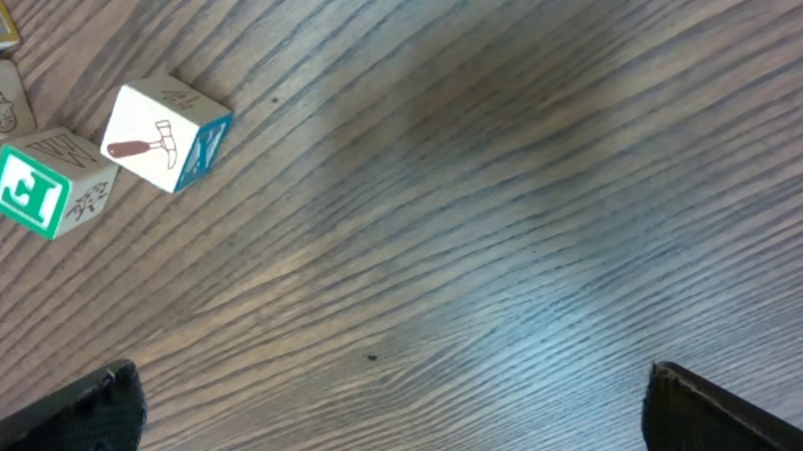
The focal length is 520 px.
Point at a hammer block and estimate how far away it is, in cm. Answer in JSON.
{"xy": [168, 123], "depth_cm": 17.9}
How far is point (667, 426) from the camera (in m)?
0.087
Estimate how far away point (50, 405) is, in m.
0.073
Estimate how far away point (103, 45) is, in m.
0.203
